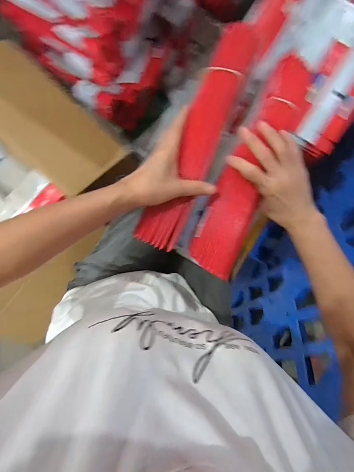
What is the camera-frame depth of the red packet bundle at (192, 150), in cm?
35.1
